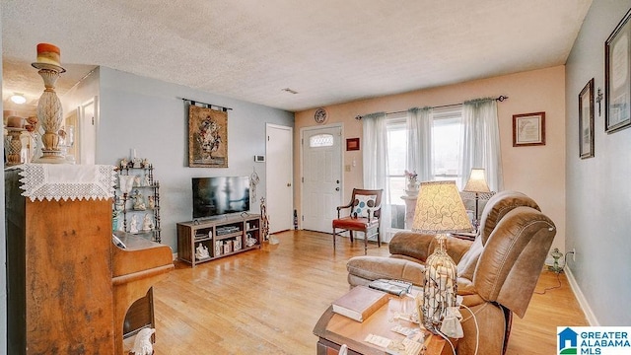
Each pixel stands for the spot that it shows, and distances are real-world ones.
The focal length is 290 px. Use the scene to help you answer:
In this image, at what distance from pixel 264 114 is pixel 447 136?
3.18 m

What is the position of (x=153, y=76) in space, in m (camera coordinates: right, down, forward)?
(-2.10, -1.31, 3.71)

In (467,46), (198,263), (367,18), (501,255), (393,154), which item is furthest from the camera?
(393,154)

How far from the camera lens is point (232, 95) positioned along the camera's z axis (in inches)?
183

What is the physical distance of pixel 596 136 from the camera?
2109 millimetres

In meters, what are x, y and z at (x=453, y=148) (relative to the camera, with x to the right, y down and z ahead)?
(2.01, -0.42, 4.18)

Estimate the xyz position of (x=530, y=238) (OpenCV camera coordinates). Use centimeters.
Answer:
(102, 29, 136)

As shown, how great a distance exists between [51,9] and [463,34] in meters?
3.42

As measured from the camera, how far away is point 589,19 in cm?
228

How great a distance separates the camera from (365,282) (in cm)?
189

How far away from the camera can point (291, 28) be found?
251cm

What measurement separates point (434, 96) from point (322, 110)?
2.07 m

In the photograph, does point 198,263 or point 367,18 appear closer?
point 367,18

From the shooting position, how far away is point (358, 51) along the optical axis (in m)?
3.01

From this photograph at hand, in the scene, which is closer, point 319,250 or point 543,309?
point 543,309

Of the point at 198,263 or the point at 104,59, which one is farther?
the point at 198,263

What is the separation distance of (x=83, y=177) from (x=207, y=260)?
3114 millimetres

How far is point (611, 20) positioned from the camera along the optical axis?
5.79 ft

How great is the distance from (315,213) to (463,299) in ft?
14.3

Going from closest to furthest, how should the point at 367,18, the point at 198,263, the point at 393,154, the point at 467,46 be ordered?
the point at 367,18 → the point at 467,46 → the point at 198,263 → the point at 393,154

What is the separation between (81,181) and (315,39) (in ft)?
7.58

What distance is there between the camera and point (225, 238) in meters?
4.23

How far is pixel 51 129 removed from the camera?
114 centimetres
